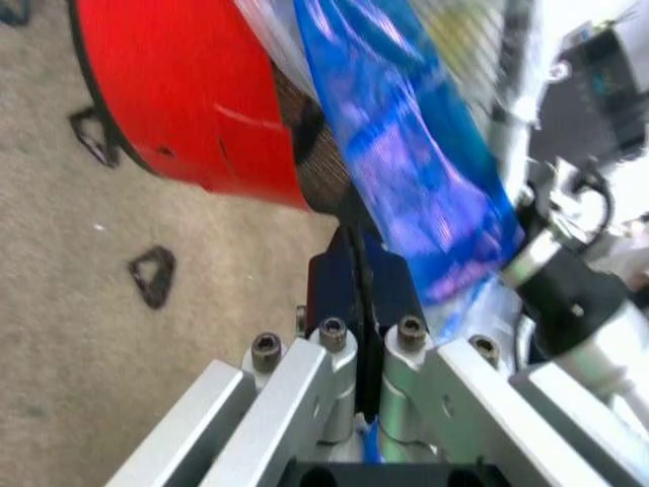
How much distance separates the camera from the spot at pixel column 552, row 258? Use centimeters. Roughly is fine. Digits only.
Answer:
25
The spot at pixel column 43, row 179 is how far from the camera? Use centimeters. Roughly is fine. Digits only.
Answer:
37
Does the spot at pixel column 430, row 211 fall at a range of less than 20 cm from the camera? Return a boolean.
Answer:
True
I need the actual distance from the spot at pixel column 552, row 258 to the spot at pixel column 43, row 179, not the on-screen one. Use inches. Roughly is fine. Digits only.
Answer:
20
